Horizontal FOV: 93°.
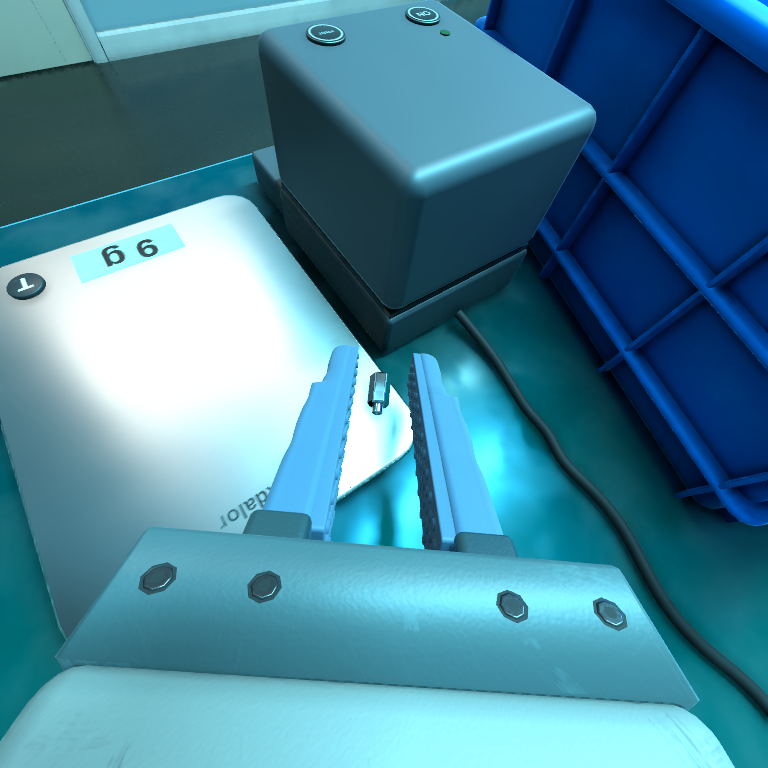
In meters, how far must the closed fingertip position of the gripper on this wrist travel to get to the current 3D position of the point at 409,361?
0.061

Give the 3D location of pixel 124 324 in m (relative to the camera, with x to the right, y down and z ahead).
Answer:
(-0.143, -0.033, 0.199)

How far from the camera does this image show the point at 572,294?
24.9cm

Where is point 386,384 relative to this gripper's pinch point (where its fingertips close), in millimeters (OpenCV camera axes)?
(1, 9, 19)

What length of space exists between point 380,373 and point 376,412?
0.068 ft

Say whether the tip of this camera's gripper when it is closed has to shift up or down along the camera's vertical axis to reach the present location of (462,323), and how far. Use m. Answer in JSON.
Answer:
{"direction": "up", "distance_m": 0.030}

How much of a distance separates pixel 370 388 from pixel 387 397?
0.033 feet

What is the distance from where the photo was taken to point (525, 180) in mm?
162

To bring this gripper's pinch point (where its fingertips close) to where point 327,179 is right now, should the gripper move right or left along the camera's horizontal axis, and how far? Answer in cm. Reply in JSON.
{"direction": "left", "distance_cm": 2.7}

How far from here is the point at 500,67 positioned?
16.6cm

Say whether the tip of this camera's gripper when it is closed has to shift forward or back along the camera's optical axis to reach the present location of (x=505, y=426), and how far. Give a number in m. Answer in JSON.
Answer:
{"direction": "forward", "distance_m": 0.044}

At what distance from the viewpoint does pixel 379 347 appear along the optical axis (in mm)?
222

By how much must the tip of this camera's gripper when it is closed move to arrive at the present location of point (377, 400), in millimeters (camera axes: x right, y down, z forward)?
(-3, 17, 14)

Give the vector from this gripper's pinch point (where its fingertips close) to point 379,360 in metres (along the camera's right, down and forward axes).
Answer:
(-0.003, -0.006, 0.057)

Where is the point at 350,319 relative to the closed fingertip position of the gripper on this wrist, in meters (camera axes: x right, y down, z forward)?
(-0.022, -0.034, 0.068)

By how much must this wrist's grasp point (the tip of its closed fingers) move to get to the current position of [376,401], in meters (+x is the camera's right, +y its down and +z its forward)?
(-0.004, 0.017, 0.014)

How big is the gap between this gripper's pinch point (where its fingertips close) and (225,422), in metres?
0.084

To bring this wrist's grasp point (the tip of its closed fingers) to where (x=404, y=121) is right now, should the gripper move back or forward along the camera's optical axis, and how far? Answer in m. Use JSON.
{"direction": "back", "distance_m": 0.028}

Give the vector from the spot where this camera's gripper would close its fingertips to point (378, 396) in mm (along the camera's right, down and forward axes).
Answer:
(-3, 15, 15)
